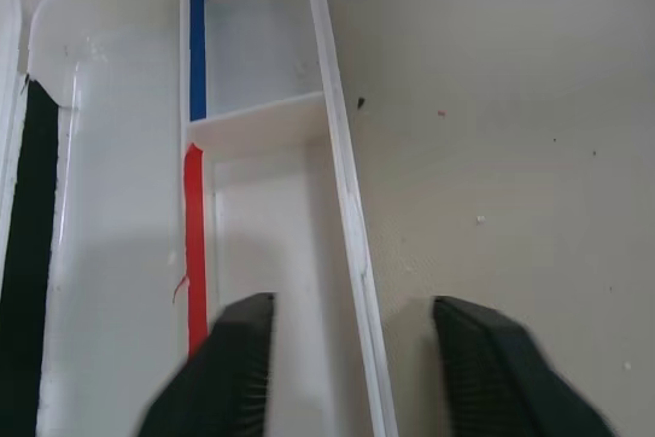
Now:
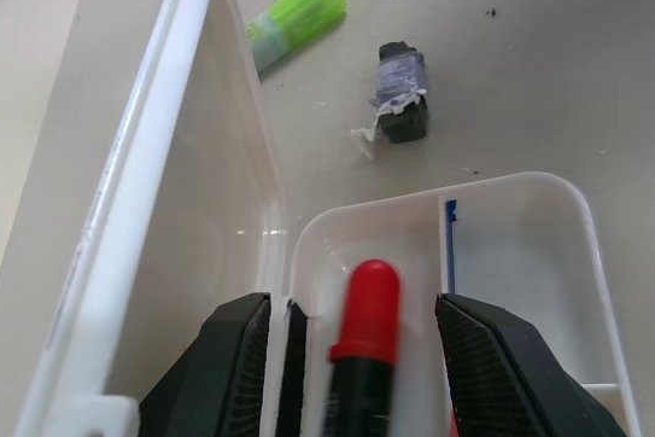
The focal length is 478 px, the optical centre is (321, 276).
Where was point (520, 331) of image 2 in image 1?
on the gripper
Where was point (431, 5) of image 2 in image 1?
out of view
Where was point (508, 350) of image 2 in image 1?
on the gripper
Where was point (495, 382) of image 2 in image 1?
on the gripper
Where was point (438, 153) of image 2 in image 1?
out of view
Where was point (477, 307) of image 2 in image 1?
on the gripper
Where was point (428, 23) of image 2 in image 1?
out of view
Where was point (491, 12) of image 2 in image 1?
out of view
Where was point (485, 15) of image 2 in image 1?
out of view
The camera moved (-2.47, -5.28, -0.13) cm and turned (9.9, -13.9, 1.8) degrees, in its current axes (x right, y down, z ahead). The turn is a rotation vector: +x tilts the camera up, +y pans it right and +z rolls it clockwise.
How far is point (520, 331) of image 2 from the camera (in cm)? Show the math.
In image 1: it moves with the camera, so can't triangulate
Estimated depth ≈ 7.4 cm
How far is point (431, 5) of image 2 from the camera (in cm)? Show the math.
In image 1: out of view, so can't triangulate
Estimated depth ≈ 23.9 cm
